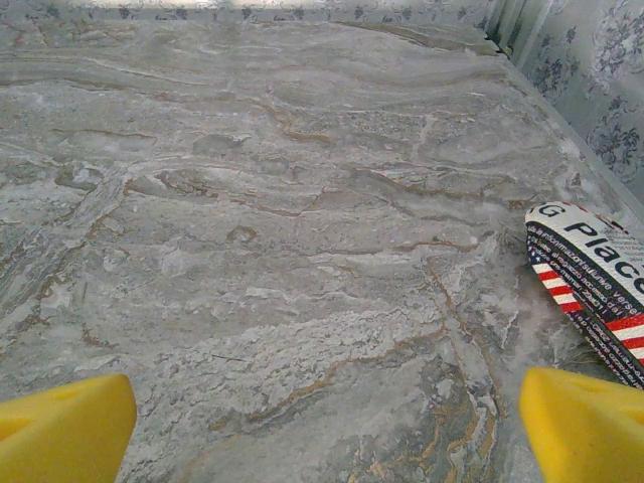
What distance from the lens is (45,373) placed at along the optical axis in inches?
6.07

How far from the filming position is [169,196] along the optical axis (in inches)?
8.60

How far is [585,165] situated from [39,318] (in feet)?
1.06

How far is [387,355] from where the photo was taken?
6.62 inches

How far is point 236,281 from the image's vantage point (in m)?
0.19

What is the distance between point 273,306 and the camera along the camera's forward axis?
0.589ft

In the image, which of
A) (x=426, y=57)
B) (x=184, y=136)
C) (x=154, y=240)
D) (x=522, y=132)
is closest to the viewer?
(x=154, y=240)

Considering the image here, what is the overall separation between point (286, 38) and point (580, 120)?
0.28 m

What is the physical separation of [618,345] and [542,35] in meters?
0.37

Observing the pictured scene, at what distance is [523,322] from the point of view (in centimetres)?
18.2

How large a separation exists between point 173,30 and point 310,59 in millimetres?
129

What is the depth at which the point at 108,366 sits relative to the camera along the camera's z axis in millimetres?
157

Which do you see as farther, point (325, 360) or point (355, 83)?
point (355, 83)

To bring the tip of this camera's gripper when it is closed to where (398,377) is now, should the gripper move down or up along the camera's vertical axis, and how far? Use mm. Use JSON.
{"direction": "down", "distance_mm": 21}

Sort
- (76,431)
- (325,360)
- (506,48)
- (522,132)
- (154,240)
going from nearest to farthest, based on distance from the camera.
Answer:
(76,431)
(325,360)
(154,240)
(522,132)
(506,48)

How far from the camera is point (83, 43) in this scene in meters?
0.32

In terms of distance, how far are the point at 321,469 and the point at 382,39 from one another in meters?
0.35

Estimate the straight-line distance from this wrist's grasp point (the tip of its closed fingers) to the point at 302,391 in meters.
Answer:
0.07

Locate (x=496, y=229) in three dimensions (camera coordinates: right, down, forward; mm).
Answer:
(97, -7, 218)

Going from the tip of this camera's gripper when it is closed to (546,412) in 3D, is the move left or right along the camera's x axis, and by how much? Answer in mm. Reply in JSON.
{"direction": "right", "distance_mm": 47}

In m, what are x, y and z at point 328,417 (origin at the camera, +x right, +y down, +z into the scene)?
(0.002, 0.068, 0.151)

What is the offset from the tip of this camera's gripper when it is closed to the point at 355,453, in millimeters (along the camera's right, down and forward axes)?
(11, 42, 50)

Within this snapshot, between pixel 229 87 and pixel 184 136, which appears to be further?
pixel 229 87

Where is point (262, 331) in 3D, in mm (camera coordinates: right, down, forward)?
(-27, 39, 172)

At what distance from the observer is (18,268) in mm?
184

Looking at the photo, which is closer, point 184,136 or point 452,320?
point 452,320

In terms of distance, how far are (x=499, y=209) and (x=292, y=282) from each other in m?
0.13
